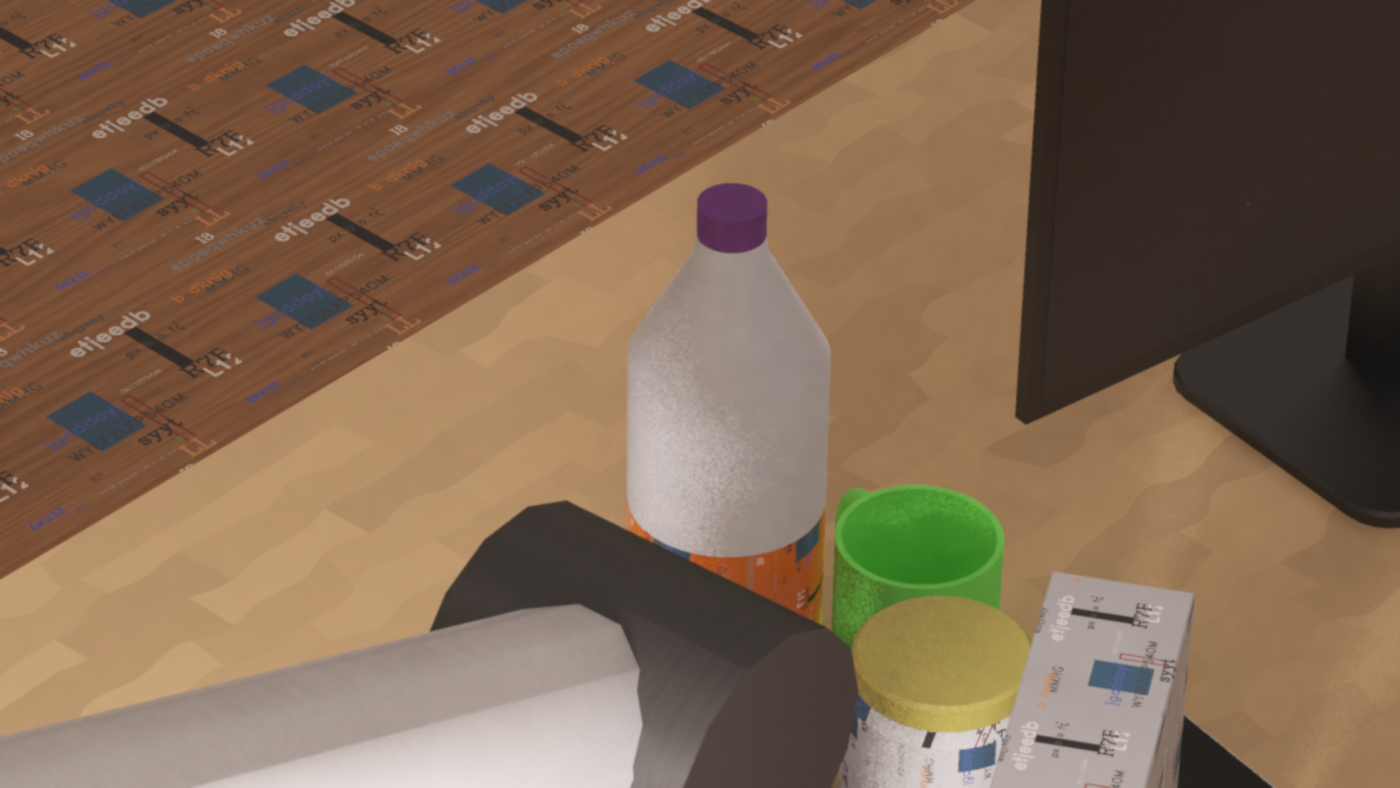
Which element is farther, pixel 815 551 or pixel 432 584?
pixel 432 584

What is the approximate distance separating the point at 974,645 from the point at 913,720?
5.0 centimetres

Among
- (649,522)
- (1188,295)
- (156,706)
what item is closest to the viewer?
(156,706)

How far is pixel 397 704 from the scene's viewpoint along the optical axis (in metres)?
1.567

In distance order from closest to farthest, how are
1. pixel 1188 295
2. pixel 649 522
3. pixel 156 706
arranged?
pixel 156 706
pixel 649 522
pixel 1188 295

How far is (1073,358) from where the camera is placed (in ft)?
7.568

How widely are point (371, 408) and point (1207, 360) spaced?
42.6 centimetres

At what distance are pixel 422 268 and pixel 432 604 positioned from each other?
4.807 ft

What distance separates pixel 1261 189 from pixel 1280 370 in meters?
0.185

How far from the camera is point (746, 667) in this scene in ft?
5.387

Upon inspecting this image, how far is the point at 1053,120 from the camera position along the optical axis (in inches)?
87.11

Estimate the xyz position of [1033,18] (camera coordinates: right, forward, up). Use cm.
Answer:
(18.9, 278.4, 21.3)

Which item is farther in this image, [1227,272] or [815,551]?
[1227,272]

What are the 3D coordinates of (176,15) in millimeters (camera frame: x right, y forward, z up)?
(-437, 4092, 316)

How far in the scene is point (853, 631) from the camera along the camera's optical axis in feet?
7.350

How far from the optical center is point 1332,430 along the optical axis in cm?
245.4

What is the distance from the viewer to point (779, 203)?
2.630 meters

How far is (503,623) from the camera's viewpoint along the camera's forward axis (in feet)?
5.383

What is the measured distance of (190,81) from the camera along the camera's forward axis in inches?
157.88

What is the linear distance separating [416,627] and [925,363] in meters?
0.333

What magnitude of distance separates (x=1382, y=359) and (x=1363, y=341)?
14mm

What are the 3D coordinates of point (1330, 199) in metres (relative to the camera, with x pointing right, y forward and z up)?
(0.305, 2.371, 0.094)

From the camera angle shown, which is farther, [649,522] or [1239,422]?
[1239,422]
